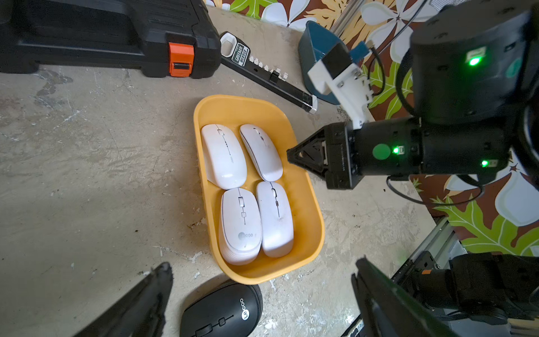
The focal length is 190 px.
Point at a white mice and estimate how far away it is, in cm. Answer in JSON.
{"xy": [221, 148], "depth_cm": 28.6}
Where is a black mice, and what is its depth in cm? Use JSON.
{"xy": [225, 314], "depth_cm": 21.1}
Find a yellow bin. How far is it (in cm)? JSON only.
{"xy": [231, 111], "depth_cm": 31.7}
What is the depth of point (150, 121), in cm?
28.8
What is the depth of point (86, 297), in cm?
18.8
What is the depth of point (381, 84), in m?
0.678
